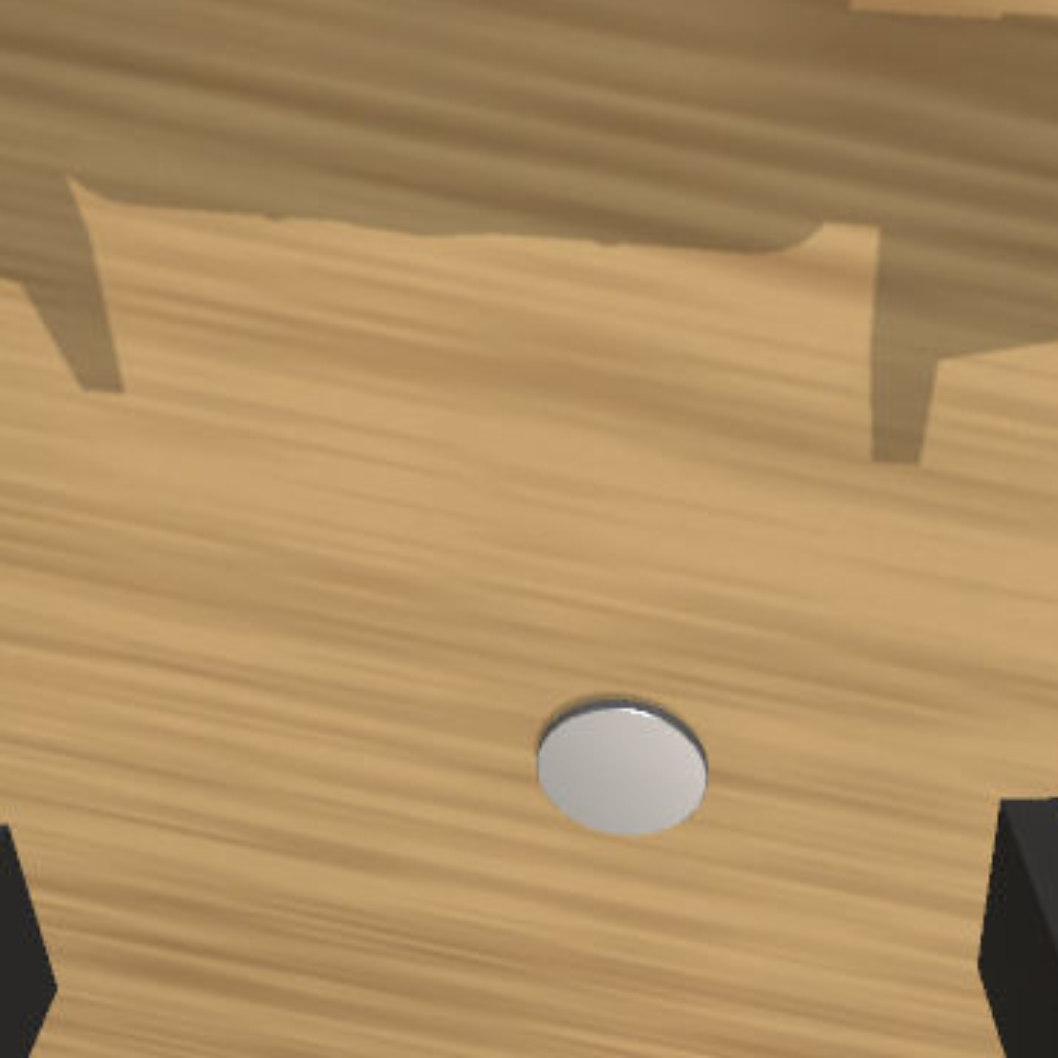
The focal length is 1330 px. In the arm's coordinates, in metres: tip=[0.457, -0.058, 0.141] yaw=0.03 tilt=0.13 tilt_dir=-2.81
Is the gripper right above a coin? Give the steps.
Coin: pixel (623, 766)
Spot straight below the gripper: (580, 554)
Error right in the image ≈ 0.005 m
Error up in the image ≈ -0.032 m
Image right, in the arm's axes = (cos(yaw), sin(yaw)) = (cos(0.03), sin(0.03)) = (1.000, 0.030)
Image up, in the arm's axes = (-sin(yaw), cos(yaw)) = (-0.030, 1.000)
Move = error right * image right + error up * image up = 0.005 * (1.000, 0.030) + (-0.032) * (-0.030, 1.000) = (0.006, -0.032) m
Goal = tip + move = (0.457, -0.058) + (0.006, -0.032) = (0.463, -0.090) m
Length of the move = sqrt(0.006^2 + (-0.032)^2) = 0.033 m
Lined up (within 0.02 m)? 0.033 >= 0.02, so no
